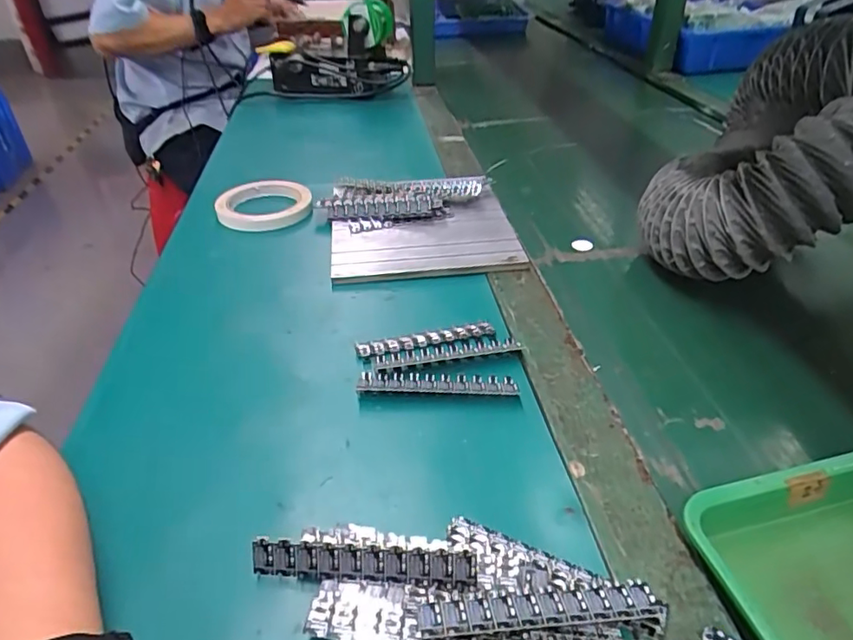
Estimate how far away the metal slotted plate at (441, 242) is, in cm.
55.7
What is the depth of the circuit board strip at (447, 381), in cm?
38.4
